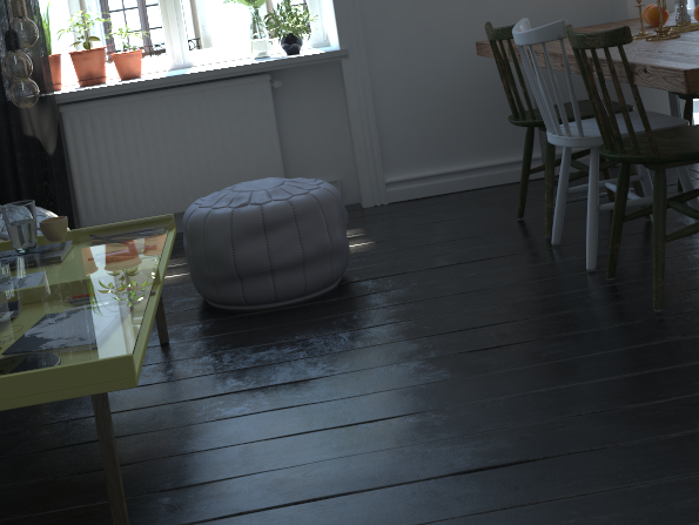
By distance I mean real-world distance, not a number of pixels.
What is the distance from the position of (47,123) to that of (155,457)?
2.44 metres

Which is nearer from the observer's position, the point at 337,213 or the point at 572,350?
the point at 572,350

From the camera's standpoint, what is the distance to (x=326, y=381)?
2910mm

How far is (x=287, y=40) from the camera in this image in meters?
4.91

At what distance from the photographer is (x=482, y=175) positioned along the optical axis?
16.5 feet

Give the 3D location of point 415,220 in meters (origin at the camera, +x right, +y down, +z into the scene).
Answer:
(0.29, -0.19, 4.60)

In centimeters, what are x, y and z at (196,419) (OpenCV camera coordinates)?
(-40, 40, 278)

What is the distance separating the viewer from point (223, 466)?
248 cm

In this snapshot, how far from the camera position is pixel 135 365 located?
213 centimetres

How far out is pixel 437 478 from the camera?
2283 mm

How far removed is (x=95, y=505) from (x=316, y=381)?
74cm

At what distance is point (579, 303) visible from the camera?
322 cm

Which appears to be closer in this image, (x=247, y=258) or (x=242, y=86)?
(x=247, y=258)

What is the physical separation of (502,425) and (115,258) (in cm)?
685

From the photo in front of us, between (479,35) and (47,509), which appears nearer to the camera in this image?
(47,509)

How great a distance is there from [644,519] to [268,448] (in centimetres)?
90

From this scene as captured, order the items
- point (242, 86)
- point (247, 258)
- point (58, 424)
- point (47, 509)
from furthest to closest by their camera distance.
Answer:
point (242, 86)
point (247, 258)
point (58, 424)
point (47, 509)

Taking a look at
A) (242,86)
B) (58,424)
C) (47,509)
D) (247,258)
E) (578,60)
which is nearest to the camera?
(47,509)

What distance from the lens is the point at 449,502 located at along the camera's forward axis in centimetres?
218

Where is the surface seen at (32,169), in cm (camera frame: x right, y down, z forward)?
(-145, -42, 468)

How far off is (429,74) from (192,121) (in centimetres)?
116

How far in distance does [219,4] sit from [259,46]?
0.38 metres

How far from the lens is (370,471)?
2349 millimetres
